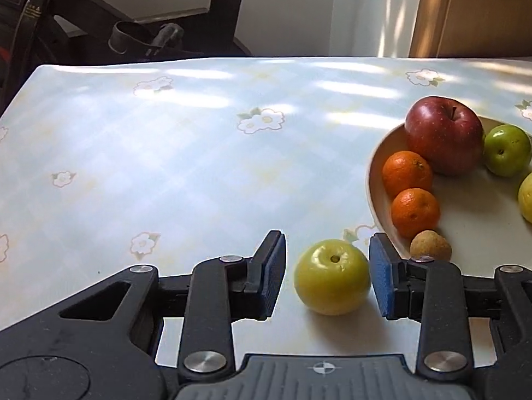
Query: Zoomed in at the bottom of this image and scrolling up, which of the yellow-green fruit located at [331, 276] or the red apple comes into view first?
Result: The yellow-green fruit.
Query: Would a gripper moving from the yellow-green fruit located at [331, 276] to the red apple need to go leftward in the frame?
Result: No.
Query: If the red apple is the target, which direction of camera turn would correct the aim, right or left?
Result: Right.
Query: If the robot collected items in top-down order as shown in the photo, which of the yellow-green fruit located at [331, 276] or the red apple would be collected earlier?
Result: The red apple.
